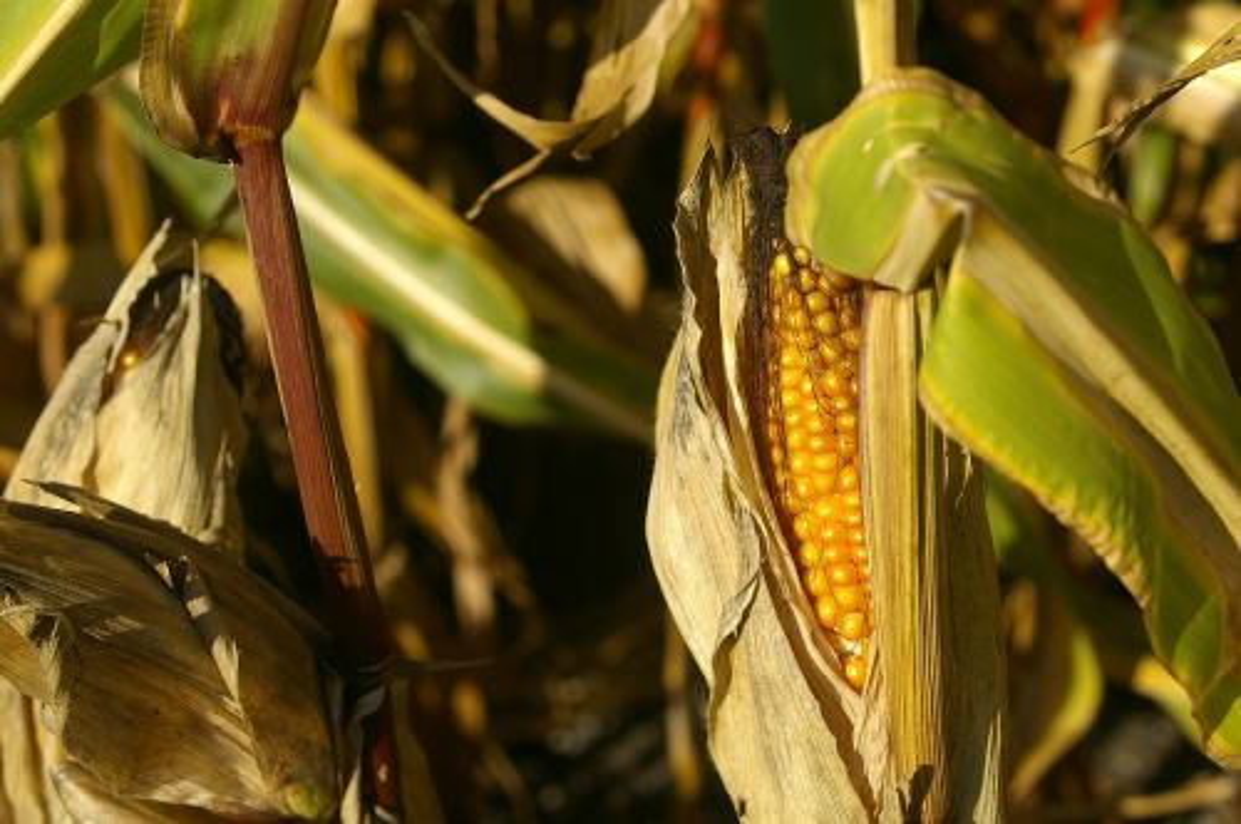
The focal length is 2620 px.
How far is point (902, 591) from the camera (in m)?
0.763
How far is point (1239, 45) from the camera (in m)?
0.748
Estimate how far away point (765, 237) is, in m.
0.783
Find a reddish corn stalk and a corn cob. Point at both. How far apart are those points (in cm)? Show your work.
Reddish corn stalk: at (316, 443), depth ≈ 79.4 cm
Corn cob: at (817, 443), depth ≈ 77.5 cm
Difference in the image plane ≈ 15.0 cm
Depth difference = 79.4 − 77.5 = 1.9 cm
Straight-line distance = √(difference in the image plane² + depth difference²) = √(15.0² + 1.9²) = 15.1 cm
